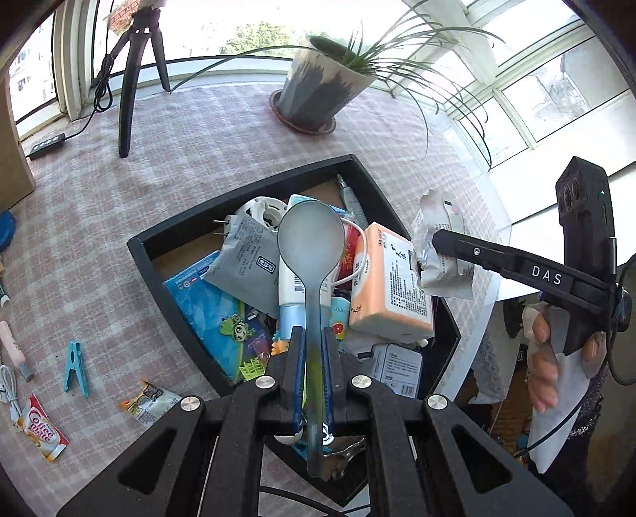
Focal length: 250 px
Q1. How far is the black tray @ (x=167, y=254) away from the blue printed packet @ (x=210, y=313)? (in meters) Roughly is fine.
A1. 0.08 m

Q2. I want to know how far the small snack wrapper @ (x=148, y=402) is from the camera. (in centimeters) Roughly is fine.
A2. 17 cm

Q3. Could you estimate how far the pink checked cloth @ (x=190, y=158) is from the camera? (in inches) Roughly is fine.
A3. 10 in

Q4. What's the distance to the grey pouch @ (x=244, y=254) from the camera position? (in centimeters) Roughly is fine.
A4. 20 cm

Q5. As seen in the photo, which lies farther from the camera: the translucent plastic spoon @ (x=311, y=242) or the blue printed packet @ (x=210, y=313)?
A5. the blue printed packet

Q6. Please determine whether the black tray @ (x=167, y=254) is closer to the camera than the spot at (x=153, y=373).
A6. no

